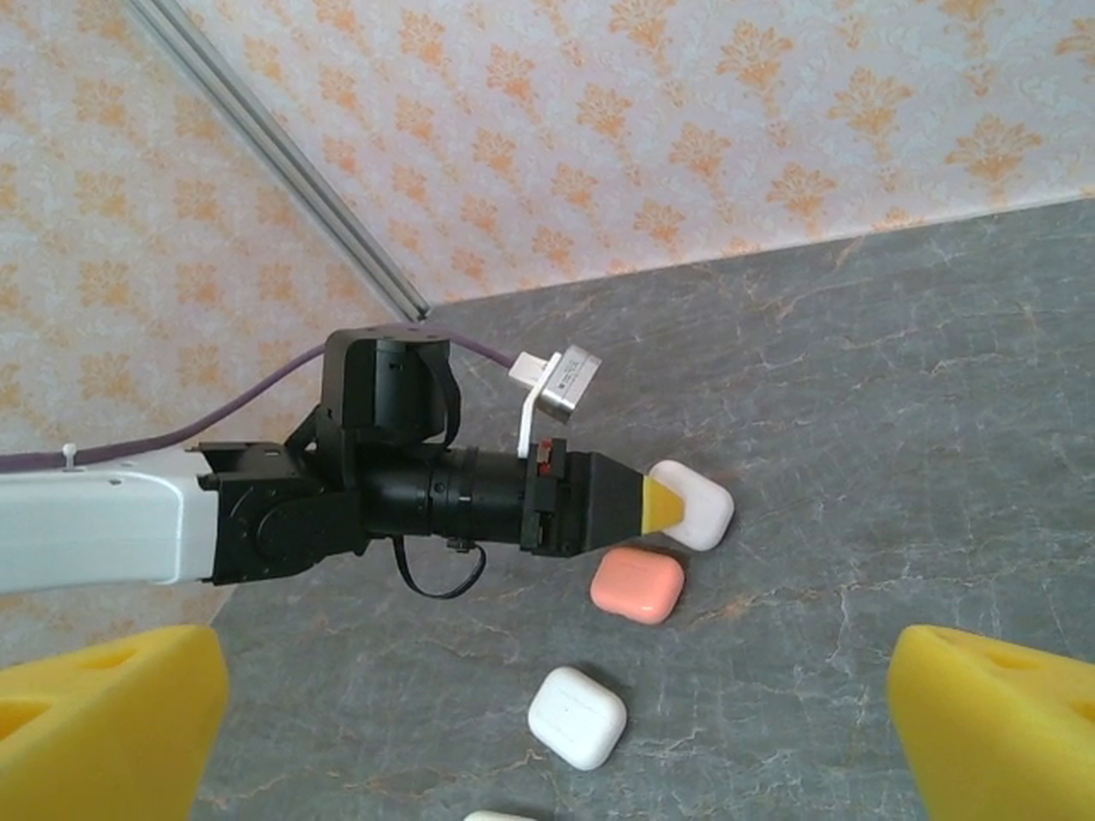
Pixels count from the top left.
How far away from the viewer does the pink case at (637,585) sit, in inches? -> 16.5 inches
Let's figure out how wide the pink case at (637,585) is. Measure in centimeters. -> 5.7 centimeters
